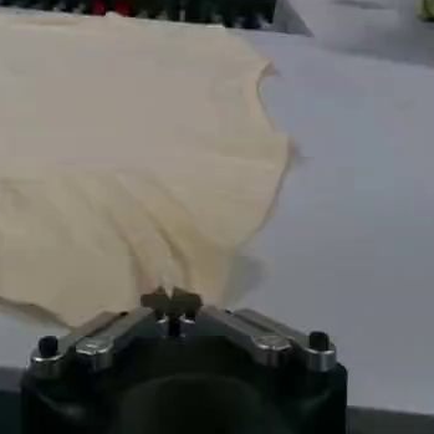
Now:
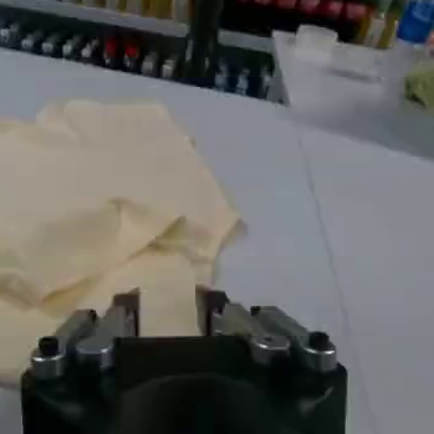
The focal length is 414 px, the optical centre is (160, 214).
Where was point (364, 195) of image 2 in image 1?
[417, 110]
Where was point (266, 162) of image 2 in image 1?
[311, 88]
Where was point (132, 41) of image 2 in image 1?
[120, 1]
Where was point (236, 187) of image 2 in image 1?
[290, 113]
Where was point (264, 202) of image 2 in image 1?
[322, 124]
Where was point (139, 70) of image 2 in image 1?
hidden
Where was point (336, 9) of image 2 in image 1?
out of view
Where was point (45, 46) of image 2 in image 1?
hidden
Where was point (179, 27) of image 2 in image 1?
out of view
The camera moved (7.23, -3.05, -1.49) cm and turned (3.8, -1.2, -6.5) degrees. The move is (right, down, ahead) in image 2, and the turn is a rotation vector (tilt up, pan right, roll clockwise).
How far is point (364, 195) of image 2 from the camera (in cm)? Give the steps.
Same point in image 1: (417, 110)
Lens distortion: small
Without the rotation = (417, 110) rotated by (-3.8, 1.2, 6.5) degrees = (435, 168)
Parallax in x = 435 − 364 = 71 px
Pixels from centre = 435 − 160 = 275 px
Depth = (focal length × move right − pixels from centre × move ahead) / parallax = (414 × 7.23 − 275 × (-1.49)) / 71 = (2993.22 − (-409.75)) / 71 = 3402.97 / 71 = 47.9 cm
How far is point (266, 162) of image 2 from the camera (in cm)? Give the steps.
Same point in image 1: (311, 88)
Lens distortion: small
Without the rotation = (311, 88) rotated by (-3.8, 1.2, 6.5) degrees = (330, 135)
Parallax in x = 330 − 266 = 64 px
Pixels from centre = 330 − 160 = 170 px
Depth = (focal length × move right − pixels from centre × move ahead) / parallax = (414 × 7.23 − 170 × (-1.49)) / 64 = (2993.22 − (-253.3)) / 64 = 3246.52 / 64 = 50.7 cm
